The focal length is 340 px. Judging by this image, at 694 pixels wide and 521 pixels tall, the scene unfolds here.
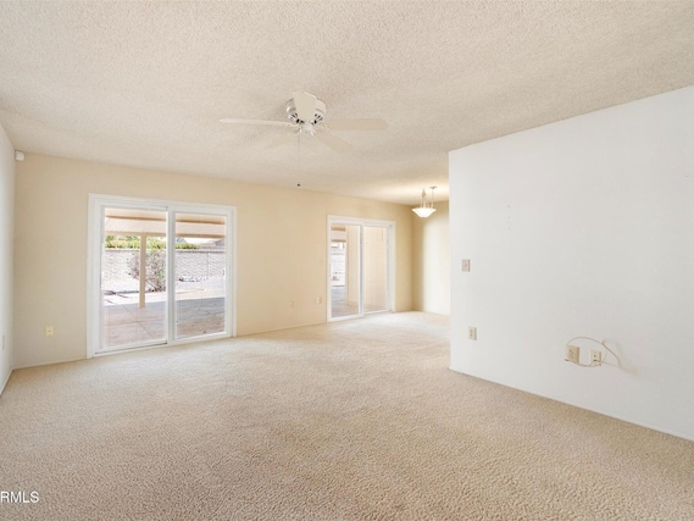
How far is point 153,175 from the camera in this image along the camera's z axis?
4638 millimetres

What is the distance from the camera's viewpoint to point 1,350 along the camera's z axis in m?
3.15

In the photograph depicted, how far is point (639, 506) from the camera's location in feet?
5.73

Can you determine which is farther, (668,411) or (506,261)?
(506,261)

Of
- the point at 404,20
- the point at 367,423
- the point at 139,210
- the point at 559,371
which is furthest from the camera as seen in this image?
the point at 139,210

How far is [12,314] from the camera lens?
3.67 m

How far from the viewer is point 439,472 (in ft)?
6.54

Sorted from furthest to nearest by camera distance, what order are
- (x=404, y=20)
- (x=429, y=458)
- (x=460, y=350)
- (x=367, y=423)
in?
(x=460, y=350) > (x=367, y=423) > (x=429, y=458) > (x=404, y=20)

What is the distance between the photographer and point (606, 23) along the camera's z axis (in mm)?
1776

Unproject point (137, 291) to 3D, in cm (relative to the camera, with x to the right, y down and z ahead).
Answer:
(-288, 42, 459)

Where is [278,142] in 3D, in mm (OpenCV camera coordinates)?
(-578, -996, 2836)

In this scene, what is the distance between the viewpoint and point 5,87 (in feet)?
7.75

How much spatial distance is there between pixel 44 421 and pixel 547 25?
13.9 ft

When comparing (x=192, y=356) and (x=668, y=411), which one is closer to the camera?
(x=668, y=411)

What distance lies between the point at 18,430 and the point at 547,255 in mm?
4470

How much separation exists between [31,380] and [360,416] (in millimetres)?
3420

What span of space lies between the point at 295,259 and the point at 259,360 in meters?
2.32

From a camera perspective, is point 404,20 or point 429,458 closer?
point 404,20

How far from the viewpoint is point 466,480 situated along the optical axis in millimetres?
1932

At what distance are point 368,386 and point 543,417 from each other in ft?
4.86

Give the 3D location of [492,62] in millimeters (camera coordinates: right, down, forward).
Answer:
(903, -1232, 2123)

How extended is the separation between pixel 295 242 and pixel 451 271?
122 inches

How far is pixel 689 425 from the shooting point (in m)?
2.41
